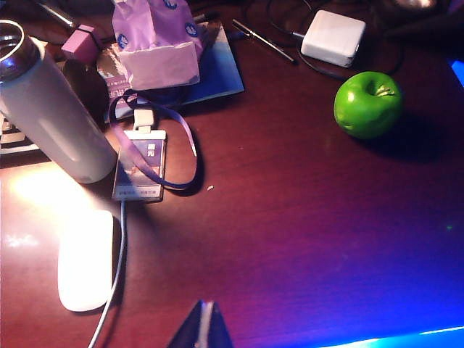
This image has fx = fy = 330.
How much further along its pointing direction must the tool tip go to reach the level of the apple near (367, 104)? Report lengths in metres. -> 0.313 metres.
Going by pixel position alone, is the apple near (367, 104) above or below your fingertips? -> Above.
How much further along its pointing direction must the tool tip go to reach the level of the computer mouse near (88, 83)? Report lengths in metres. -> 0.398 metres.
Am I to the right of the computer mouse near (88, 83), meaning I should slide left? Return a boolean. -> True
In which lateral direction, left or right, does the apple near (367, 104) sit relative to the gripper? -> Right.
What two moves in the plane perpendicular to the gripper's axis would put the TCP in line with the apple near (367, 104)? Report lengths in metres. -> Right by 0.157 metres, down by 0.035 metres.
